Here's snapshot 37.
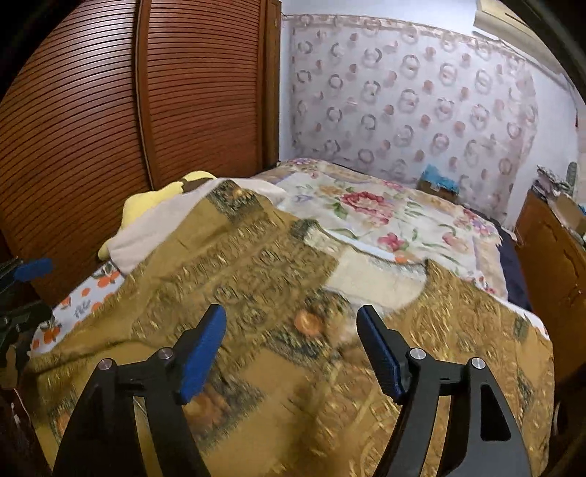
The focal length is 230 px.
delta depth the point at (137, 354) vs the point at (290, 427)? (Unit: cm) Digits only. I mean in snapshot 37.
3.4
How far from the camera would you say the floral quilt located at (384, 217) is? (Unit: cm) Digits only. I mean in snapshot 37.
87.3
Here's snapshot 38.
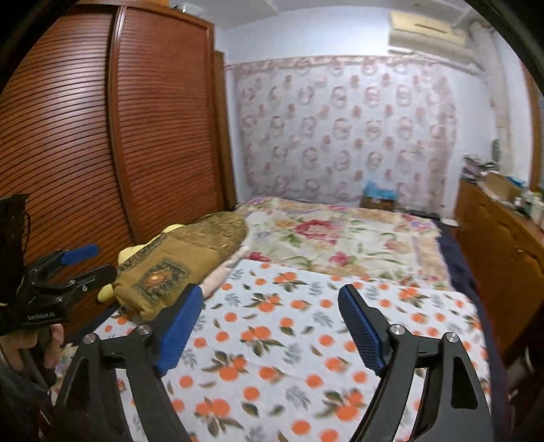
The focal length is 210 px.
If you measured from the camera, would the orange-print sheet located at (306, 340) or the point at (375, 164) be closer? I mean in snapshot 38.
orange-print sheet located at (306, 340)
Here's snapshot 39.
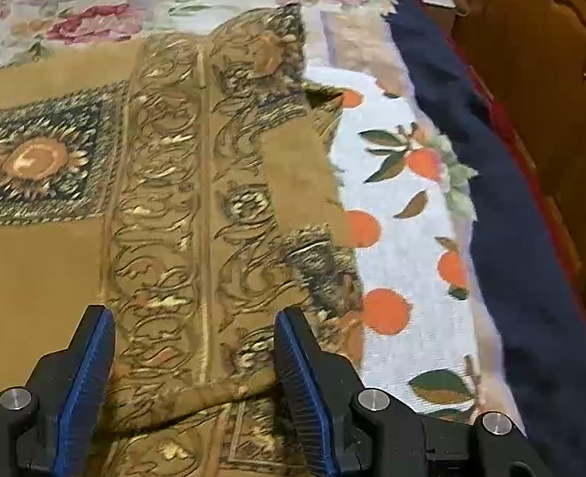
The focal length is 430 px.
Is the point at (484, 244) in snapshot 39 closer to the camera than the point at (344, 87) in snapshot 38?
Yep
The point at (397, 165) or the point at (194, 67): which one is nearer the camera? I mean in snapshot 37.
point at (194, 67)
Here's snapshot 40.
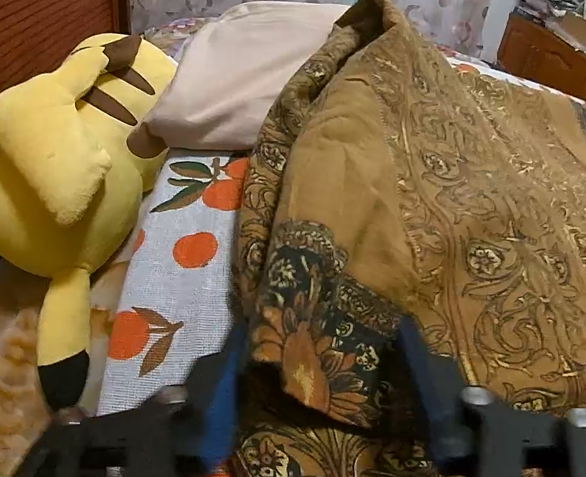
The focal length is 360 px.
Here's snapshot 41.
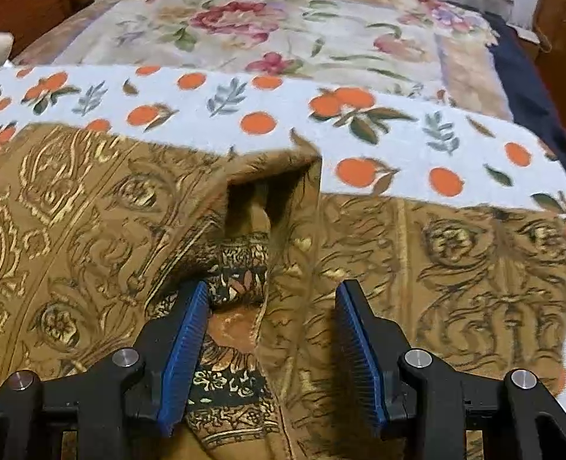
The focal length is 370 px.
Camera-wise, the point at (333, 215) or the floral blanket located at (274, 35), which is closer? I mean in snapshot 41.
point at (333, 215)
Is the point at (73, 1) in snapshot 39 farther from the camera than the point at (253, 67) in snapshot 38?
Nope
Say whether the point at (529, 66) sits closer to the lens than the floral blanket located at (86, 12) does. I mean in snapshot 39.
Nope
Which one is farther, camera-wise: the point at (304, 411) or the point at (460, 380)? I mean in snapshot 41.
point at (304, 411)
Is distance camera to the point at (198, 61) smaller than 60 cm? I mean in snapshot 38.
Nope
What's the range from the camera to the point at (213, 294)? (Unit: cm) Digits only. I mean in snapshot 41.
11.3
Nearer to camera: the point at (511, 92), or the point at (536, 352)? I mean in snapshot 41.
point at (536, 352)
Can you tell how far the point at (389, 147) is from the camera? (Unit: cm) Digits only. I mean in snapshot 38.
154.9
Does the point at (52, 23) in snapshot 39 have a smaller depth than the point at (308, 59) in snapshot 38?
Yep
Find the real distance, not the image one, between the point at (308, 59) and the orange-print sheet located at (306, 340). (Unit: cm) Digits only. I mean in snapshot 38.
214.3
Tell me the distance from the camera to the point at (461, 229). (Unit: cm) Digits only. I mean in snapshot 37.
84.6
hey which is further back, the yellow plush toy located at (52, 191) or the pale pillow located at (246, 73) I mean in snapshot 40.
yellow plush toy
